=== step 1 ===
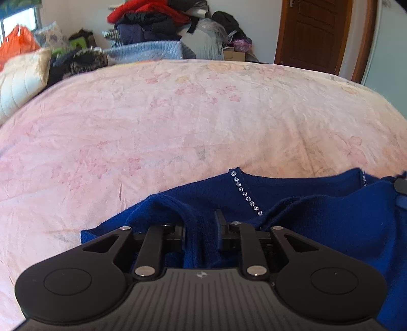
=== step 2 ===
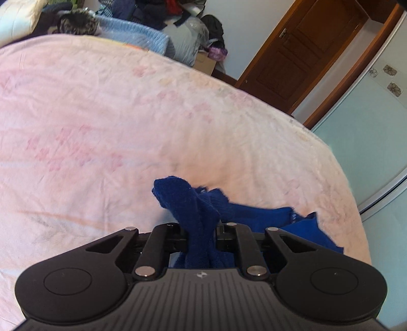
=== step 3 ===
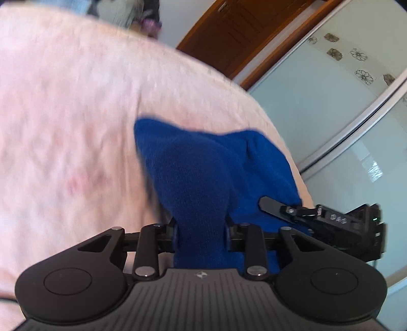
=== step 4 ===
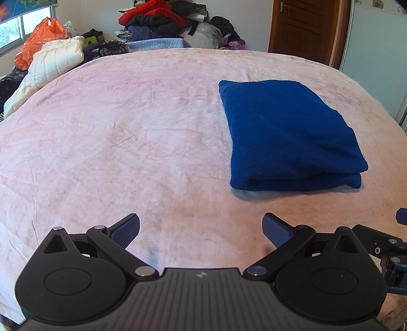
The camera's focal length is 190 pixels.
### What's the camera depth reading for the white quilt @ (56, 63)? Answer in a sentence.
Its depth is about 21.0 inches.

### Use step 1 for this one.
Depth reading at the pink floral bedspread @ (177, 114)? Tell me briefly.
11.3 inches from the camera.

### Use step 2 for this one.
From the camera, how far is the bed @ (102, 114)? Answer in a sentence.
It's about 10.0 inches away.

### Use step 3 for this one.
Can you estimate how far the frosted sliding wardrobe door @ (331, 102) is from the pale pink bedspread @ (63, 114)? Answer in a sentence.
I'd say 43.0 inches.

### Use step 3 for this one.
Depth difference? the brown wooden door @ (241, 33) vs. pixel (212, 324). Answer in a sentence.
The brown wooden door @ (241, 33) sits 73.4 inches further back.

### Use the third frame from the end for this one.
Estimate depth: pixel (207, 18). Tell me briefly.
Looks like 59.8 inches.

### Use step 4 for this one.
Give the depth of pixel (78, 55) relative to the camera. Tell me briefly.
Maybe 22.5 inches.

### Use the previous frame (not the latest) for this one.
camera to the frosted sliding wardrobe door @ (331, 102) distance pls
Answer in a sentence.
The depth is 31.3 inches.

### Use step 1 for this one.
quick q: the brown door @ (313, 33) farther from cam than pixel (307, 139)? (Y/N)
Y

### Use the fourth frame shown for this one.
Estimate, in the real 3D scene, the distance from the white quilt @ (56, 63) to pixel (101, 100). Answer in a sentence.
It's about 20.7 inches.

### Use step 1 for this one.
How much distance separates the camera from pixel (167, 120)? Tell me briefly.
Estimated at 10.9 inches.

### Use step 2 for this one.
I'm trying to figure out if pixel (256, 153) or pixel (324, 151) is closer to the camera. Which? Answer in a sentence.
It looks like pixel (256, 153) is nearer.

